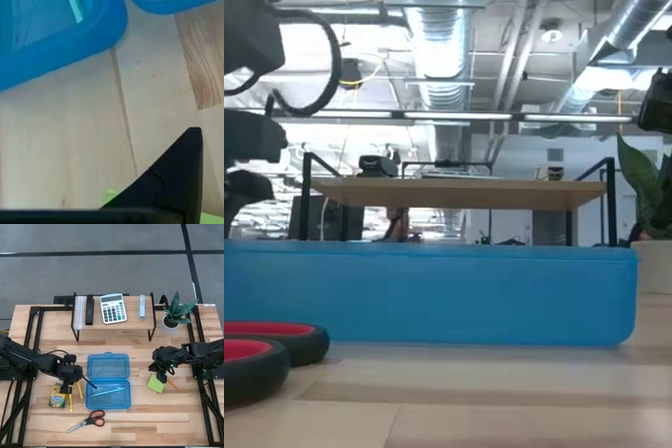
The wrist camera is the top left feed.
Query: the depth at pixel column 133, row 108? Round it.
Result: approximately 0.21 metres
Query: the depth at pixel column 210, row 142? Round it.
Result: approximately 0.18 metres
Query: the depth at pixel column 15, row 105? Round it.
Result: approximately 0.25 metres
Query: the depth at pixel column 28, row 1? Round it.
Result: approximately 0.27 metres
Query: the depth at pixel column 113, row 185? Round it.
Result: approximately 0.20 metres
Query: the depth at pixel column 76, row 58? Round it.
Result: approximately 0.23 metres
